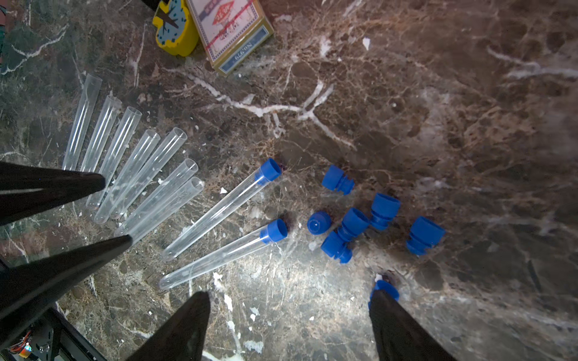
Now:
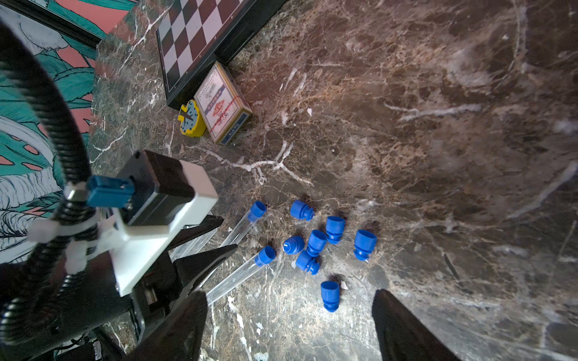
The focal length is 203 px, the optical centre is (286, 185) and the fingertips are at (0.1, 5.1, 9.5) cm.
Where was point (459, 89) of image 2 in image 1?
out of view
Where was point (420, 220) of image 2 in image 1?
[505, 215]
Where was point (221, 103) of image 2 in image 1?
[229, 5]
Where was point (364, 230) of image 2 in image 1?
[424, 218]
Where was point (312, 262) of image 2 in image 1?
[344, 248]
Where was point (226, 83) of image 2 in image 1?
out of view
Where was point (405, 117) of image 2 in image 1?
[516, 72]
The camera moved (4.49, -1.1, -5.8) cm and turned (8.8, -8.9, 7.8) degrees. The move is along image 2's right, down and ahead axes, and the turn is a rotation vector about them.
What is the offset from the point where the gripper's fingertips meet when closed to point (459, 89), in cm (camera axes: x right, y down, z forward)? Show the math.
In image 1: out of view, so can't triangulate
Estimated depth: about 14.4 cm
Right of the camera: about 12.4 cm
Down from the camera: about -6.4 cm
Offset = (right, down, depth) - fingertips = (12.4, -6.4, 14.4) - (0.1, 5.1, 9.5) = (12.3, -11.5, 4.9) cm
Between the fingers? no
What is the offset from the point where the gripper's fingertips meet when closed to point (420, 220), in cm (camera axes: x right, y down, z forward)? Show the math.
In image 1: (505, 215)
Lens distortion: small
With the camera's turn undone = (505, 215) rotated by (-8.8, 8.9, -7.8) degrees = (601, 218)
Disparity in x = 601 - 420 = 181 px
Pixels from centre = 601 - 286 = 315 px
Depth = (focal length * move right - pixels from centre * move ahead) / disparity = (203 * 4.49 - 315 * (-5.8)) / 181 = (911.47 - (-1827)) / 181 = 2738.47 / 181 = 15.1 cm
Right of the camera: about 10.0 cm
Down from the camera: about 2.4 cm
Offset = (right, down, depth) - fingertips = (10.0, 2.4, 15.1) - (0.1, 5.1, 9.5) = (9.9, -2.7, 5.6) cm
Between the fingers? no
